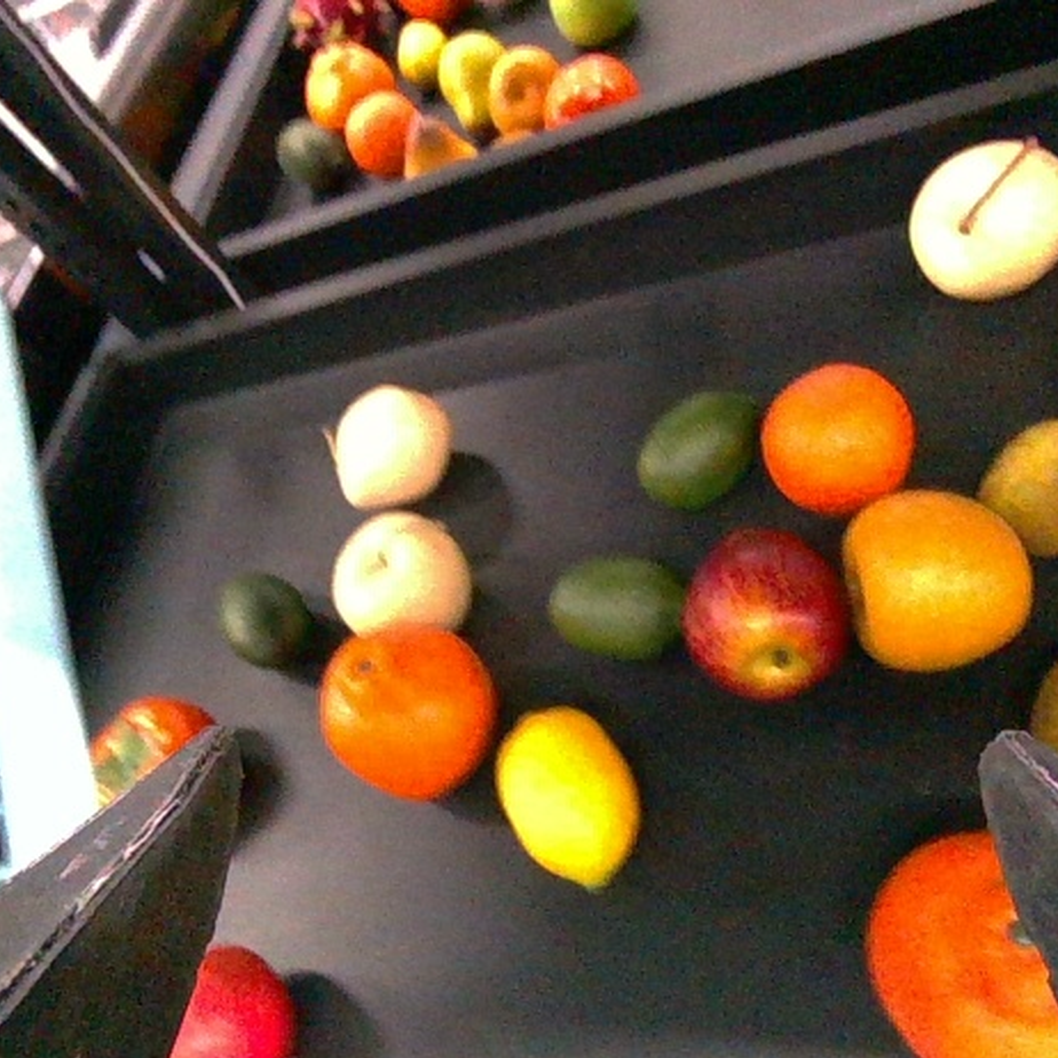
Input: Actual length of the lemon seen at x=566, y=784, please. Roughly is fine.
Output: 0.09 m
